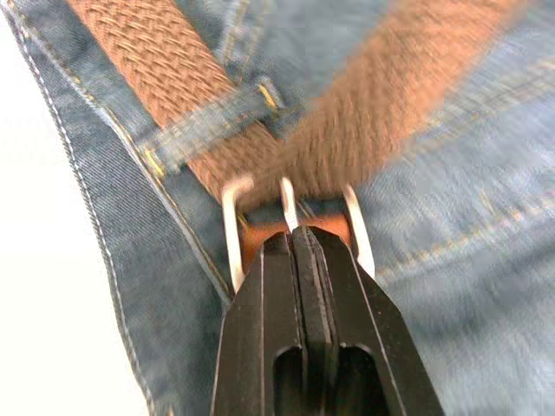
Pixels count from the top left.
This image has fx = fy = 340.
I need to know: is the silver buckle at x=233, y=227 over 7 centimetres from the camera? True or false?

true

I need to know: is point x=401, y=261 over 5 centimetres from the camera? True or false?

true

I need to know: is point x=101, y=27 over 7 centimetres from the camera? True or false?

true

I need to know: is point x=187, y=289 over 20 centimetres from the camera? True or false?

false

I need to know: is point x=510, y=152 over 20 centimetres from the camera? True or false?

false

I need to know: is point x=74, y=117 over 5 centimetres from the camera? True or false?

true

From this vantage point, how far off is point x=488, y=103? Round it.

~11 centimetres

